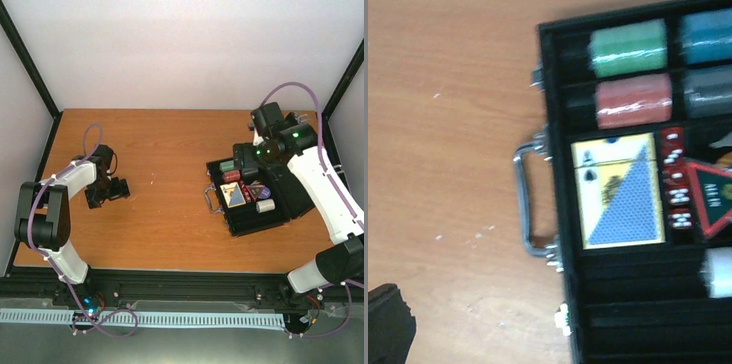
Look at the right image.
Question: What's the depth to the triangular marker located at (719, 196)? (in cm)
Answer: 27.5 centimetres

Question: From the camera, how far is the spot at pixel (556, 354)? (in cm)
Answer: 33.6 centimetres

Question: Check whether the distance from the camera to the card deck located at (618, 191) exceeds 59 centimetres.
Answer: No

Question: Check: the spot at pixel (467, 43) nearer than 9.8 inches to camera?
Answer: No

